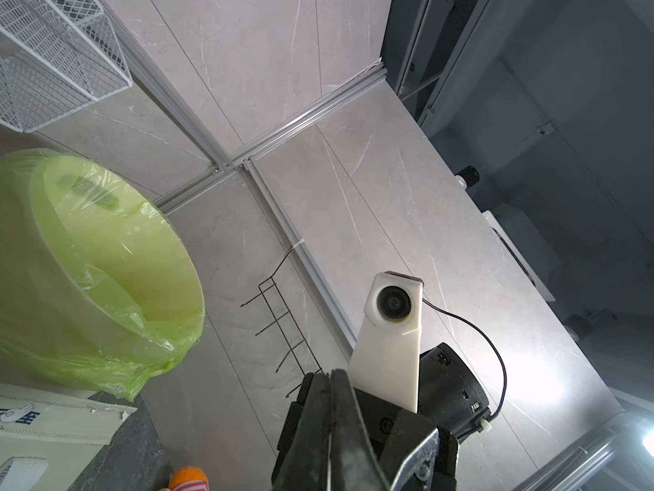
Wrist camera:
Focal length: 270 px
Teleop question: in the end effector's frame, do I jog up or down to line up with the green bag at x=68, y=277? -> down
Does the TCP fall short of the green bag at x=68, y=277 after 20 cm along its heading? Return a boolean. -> False
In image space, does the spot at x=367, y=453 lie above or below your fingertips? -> Below
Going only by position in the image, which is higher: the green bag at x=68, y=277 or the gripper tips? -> The green bag at x=68, y=277
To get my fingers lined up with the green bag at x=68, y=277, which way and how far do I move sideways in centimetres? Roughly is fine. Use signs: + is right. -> -23
